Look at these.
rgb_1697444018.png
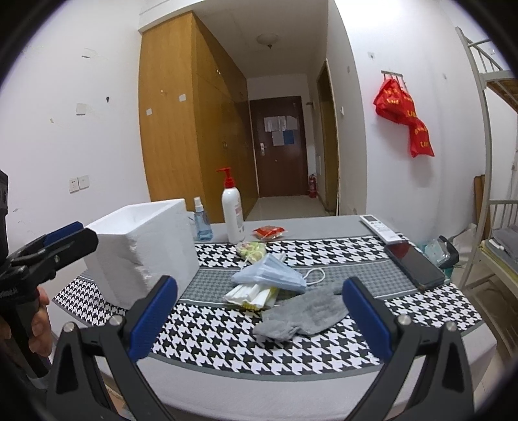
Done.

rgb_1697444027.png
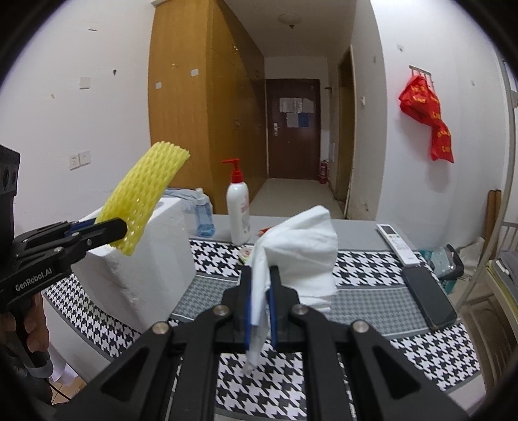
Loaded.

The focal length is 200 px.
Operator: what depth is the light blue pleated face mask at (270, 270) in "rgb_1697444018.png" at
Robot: ~11.8 inches
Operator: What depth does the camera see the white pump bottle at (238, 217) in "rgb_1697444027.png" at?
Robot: ~17.5 inches
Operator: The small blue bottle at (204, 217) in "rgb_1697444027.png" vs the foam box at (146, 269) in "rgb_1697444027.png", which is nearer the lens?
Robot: the foam box
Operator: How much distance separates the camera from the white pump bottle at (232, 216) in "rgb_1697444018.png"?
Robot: ~19.9 inches
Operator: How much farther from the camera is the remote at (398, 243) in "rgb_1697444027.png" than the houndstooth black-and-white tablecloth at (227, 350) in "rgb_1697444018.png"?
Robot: 7.2 inches
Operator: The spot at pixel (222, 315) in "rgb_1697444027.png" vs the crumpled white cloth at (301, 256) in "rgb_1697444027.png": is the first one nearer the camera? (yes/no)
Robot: yes
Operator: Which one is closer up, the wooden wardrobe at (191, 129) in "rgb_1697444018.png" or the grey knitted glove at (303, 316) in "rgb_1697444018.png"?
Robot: the grey knitted glove
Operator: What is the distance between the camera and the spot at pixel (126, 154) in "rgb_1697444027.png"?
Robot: ~48.6 inches
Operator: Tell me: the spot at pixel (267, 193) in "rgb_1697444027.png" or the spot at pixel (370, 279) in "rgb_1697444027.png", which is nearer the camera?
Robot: the spot at pixel (370, 279) in "rgb_1697444027.png"
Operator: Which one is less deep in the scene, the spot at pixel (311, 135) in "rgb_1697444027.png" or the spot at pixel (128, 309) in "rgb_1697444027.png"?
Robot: the spot at pixel (128, 309) in "rgb_1697444027.png"
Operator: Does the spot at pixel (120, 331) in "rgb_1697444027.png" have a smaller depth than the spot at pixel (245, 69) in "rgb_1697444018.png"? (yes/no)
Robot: yes
